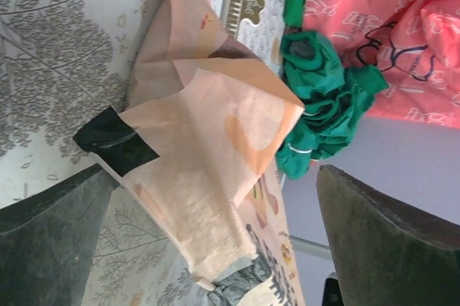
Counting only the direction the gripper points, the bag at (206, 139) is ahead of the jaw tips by 0.8 in.
